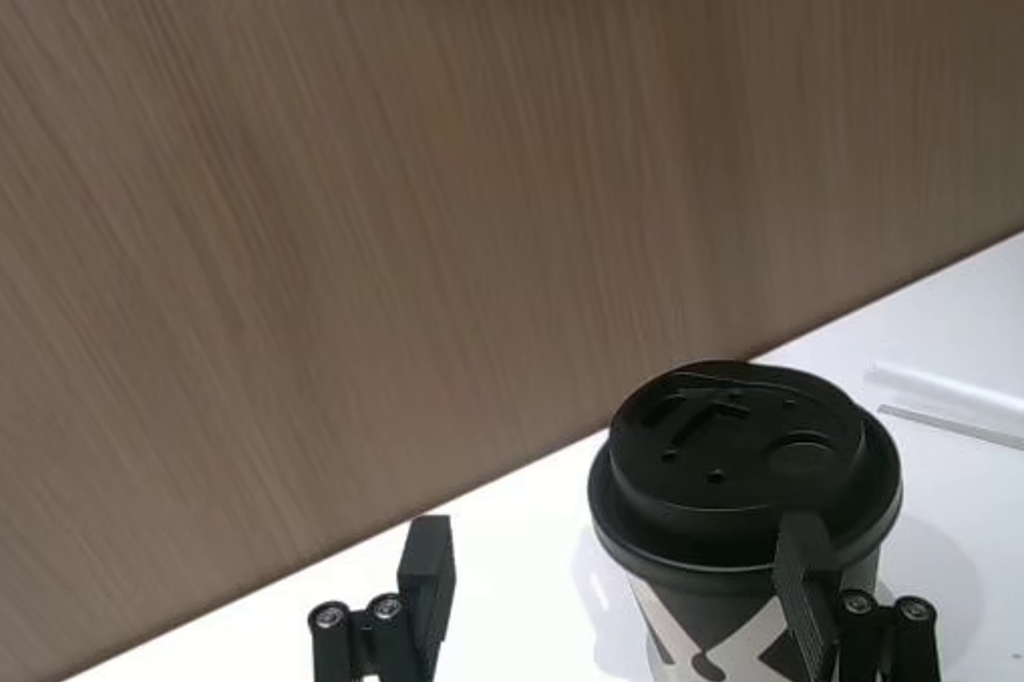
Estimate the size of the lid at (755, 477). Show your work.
Actual span: about 8.0 cm
Opposite edges: (595, 467), (900, 486)
Span in pixels = sqrt((900 - 595)^2 + (486 - 467)^2) = 306 px
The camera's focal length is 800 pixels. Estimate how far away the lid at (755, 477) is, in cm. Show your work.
Distance from the camera = focal length * actual span / span in pixels = 800 * 8.0 / 306 = 20.9 cm
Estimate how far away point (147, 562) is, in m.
0.36
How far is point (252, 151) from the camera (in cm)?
29.2
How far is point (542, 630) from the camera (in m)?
0.34
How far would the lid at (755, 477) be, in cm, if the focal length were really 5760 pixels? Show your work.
Distance from the camera = focal length * actual span / span in pixels = 5760 * 8.0 / 306 = 150.6 cm
